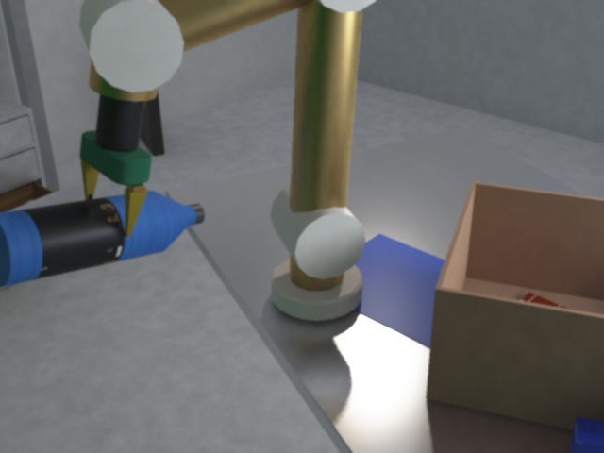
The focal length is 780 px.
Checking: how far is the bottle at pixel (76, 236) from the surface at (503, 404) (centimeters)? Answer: 56.8
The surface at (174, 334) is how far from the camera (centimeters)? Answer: 259.5
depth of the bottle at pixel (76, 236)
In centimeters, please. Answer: 96.3
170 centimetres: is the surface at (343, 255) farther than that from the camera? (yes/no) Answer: no
